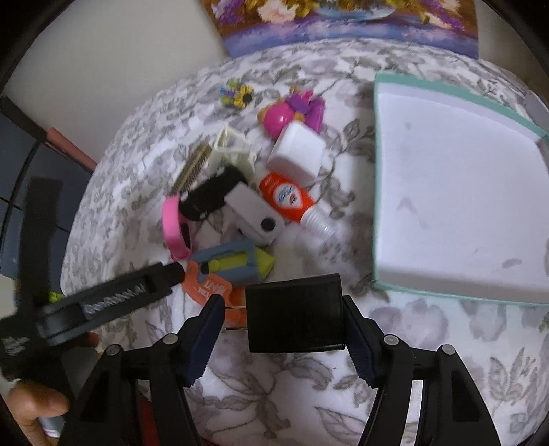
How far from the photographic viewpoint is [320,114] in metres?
0.19

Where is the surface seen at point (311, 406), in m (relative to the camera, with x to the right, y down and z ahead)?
(0.025, 0.124, 0.123)

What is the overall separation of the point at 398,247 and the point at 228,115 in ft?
0.91

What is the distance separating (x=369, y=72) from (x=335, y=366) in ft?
1.15

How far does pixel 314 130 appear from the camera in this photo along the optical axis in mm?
189

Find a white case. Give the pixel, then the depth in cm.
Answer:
(298, 151), 15.7 cm

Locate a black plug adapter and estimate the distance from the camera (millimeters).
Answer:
(294,314), 101 millimeters

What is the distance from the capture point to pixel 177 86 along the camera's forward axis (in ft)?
1.36

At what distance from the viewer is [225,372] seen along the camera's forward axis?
0.499 feet

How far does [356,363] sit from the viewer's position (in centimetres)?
7.9

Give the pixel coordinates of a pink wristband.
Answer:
(175, 226)

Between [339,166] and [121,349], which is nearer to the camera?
[121,349]

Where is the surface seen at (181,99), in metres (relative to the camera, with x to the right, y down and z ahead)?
(-0.218, -0.320, 0.360)

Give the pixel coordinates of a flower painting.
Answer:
(347, 24)

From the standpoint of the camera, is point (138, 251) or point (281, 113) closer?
point (281, 113)

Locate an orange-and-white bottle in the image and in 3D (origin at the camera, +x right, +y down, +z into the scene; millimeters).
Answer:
(294,202), at (13, -30, 160)

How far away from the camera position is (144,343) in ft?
0.63

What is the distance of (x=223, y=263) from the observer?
167 millimetres

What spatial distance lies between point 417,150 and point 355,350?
0.18 m

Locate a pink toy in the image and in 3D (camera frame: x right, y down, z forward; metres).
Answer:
(278, 116), at (0.000, -0.122, 0.180)

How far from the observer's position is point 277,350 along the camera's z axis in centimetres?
9.8

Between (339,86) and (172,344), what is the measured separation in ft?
0.99

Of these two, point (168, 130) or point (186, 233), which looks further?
point (168, 130)
